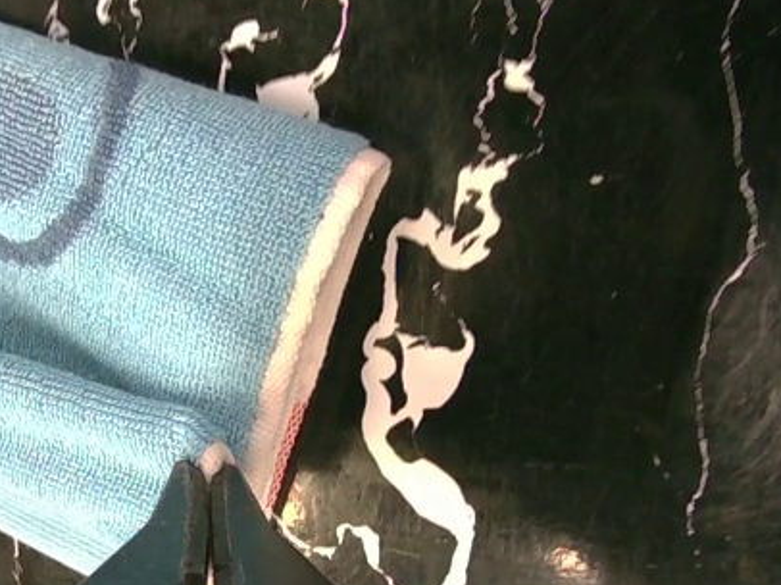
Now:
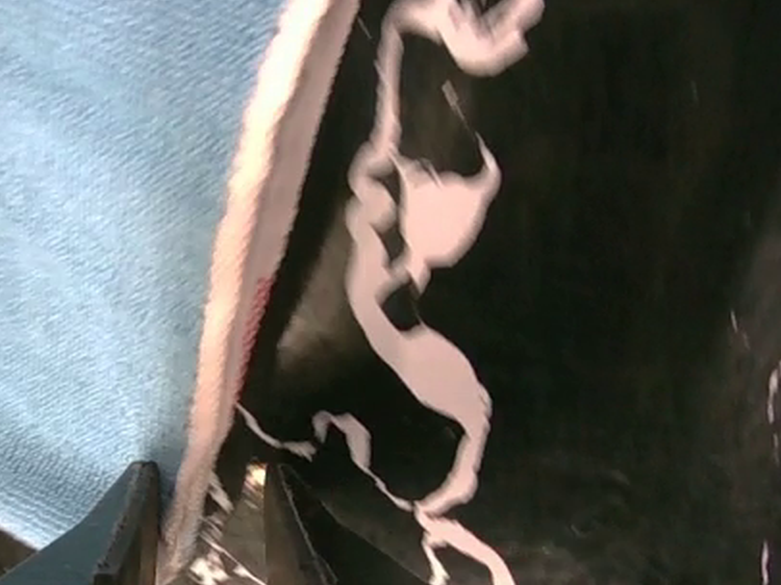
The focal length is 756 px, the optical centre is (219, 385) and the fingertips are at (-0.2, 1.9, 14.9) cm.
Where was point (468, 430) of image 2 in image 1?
[459, 539]
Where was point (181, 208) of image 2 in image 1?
[241, 343]
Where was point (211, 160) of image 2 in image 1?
[268, 307]
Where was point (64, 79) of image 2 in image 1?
[157, 245]
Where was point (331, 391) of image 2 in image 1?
[350, 507]
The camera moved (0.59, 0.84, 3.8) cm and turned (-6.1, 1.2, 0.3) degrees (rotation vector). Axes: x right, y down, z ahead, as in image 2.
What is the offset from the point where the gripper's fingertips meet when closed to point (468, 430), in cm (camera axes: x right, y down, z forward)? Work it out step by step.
In image 1: (459, 539)
Lens distortion: small
Corrected for the turn = (459, 539) rotated by (6.1, -1.2, -0.3) degrees = (439, 455)
Disparity in x = 439 - 468 = -29 px
Pixels from centre = 439 - 219 = 220 px
Depth = (focal length * move right - pixels from centre * move ahead) / disparity = (756 * 0.59 - 220 * 3.8) / (-29) = (446.04 - 836) / (-29) = -389.96 / (-29) = 13.4 cm
Right of the camera = (x - centre x) * depth / focal length = (468 - 219) * 13.4 / 756 = 4.4 cm
Down from the camera = (y - centre y) * depth / focal length = (430 - 385) * 13.4 / 756 = 0.8 cm
From the fingertips = (right, down, depth) - fingertips = (4.4, 0.8, 13.4) - (-0.2, 1.9, 14.9) = (4.6, -1.1, -1.5) cm
Would the fingertips close on that exact spot? no
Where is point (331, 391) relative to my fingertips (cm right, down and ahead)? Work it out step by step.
In image 1: (350, 507)
Lens distortion: small
Corrected for the turn = (350, 507) rotated by (6.1, -1.2, -0.3) degrees = (333, 425)
Disparity in y = 425 - 391 = 34 px
Pixels from centre = 425 - 385 = 40 px
Depth = (focal length * move down - pixels from centre * move ahead) / disparity = (756 * 0.84 - 40 * 3.8) / 34 = (635.04 - 152) / 34 = 483.04 / 34 = 14.2 cm
Right of the camera = (x - centre x) * depth / focal length = (331 - 219) * 14.2 / 756 = 2.1 cm
Down from the camera = (y - centre y) * depth / focal length = (391 - 385) * 14.2 / 756 = 0.1 cm
From the fingertips = (right, down, depth) - fingertips = (2.1, 0.1, 14.2) - (-0.2, 1.9, 14.9) = (2.3, -1.8, -0.7) cm
Would the fingertips close on that exact spot? maybe
